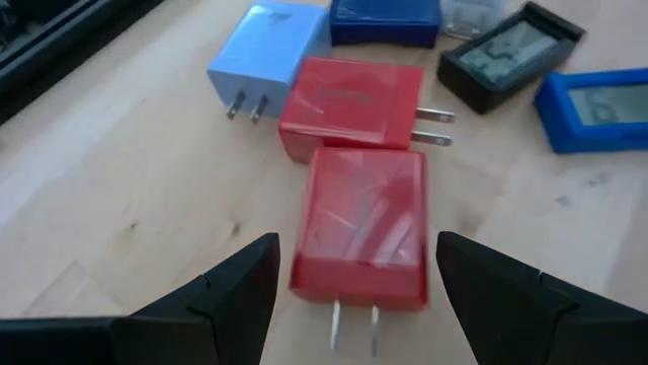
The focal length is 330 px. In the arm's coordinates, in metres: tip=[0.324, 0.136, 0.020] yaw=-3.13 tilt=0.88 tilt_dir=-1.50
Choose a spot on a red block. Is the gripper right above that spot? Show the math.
Red block: at (360, 252)
Where the gripper would land: (356, 244)
Gap right in the picture ≈ 0.001 m
Gap up in the picture ≈ -0.003 m
Picture right, in the arm's axes = (cos(yaw), sin(yaw)) = (cos(-3.13), sin(-3.13)) = (-1.000, -0.012)
Picture up, in the arm's axes = (-sin(yaw), cos(yaw)) = (0.012, -1.000)
Move = gap right × picture right + gap up × picture up = 0.001 × (-1.000, -0.012) + (-0.003) × (0.012, -1.000) = (-0.001, 0.003) m
Target = tip + move = (0.324, 0.136) + (-0.001, 0.003) = (0.323, 0.139) m
Distance to move = √((-0.001)² + 0.003²) = 0.003 m
Lined up (within 0.02 m)? 0.003 < 0.02, so yes
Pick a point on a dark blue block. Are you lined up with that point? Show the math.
Dark blue block: at (399, 21)
Where the gripper would land: (356, 244)
Gap right in the picture ≈ 0.028 m
Gap up in the picture ≈ 0.127 m
Picture right, in the arm's axes = (cos(yaw), sin(yaw)) = (cos(-3.13), sin(-3.13)) = (-1.000, -0.012)
Picture up, in the arm's axes = (-sin(yaw), cos(yaw)) = (0.012, -1.000)
Move = gap right × picture right + gap up × picture up = 0.028 × (-1.000, -0.012) + 0.127 × (0.012, -1.000) = (-0.026, -0.127) m
Target = tip + move = (0.324, 0.136) + (-0.026, -0.127) = (0.298, 0.009) m
Distance to move = √((-0.026)² + (-0.127)²) = 0.130 m
Lined up (within 0.02 m)? 0.130 ≥ 0.02, so no
